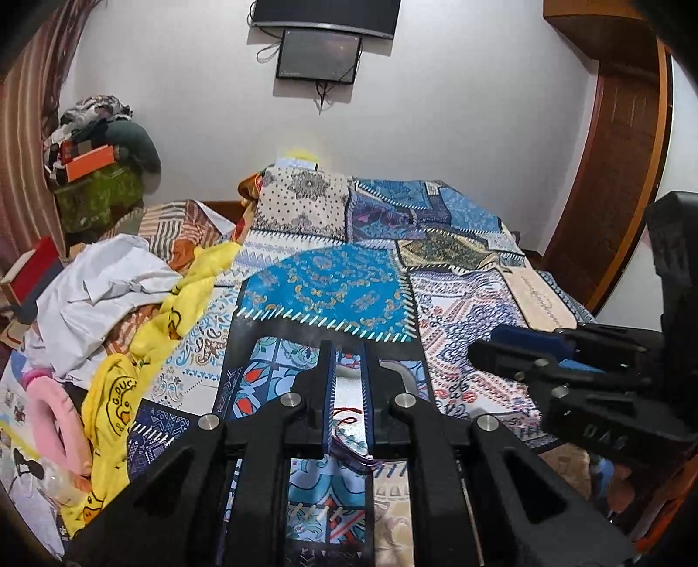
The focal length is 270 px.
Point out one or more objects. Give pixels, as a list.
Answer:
- red cord (348, 409)

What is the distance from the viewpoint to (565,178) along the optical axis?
1568 mm

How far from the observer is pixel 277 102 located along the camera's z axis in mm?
1146

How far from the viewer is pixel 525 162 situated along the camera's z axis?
1486mm

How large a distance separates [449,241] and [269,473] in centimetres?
59.8

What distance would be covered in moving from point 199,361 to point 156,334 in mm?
228

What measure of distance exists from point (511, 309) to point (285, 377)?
29.9 cm

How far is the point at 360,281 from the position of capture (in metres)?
0.378

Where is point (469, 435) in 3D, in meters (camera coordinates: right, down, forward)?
(0.036, 0.046, 0.065)

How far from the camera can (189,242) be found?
2.509 feet

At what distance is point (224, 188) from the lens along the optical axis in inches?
54.61

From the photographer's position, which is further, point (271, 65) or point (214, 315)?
point (271, 65)

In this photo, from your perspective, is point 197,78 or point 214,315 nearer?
point 214,315

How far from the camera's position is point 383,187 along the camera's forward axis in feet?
2.856

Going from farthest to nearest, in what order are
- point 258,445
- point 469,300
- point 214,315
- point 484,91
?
point 484,91
point 469,300
point 214,315
point 258,445

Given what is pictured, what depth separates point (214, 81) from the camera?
992 mm

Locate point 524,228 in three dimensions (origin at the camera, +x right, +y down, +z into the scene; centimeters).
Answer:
(144.3, -43.7, 184.7)

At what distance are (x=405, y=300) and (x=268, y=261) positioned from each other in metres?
0.297
